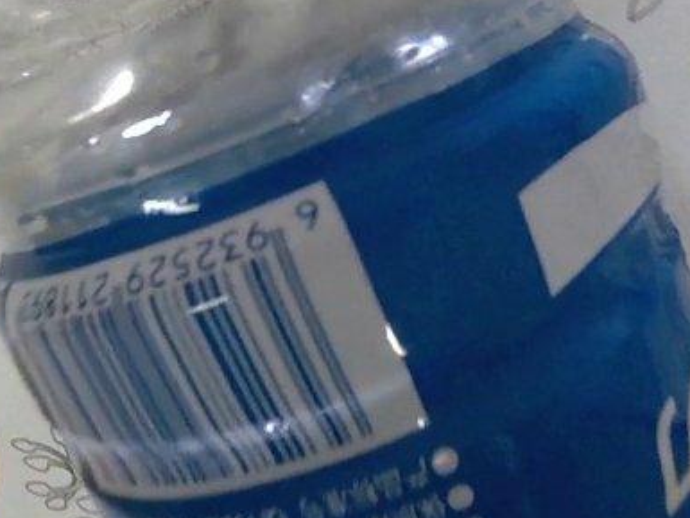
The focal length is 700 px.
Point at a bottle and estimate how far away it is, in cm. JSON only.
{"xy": [217, 8], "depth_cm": 10.3}
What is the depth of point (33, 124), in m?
0.114
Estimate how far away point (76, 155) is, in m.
0.111
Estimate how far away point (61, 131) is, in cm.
11.2
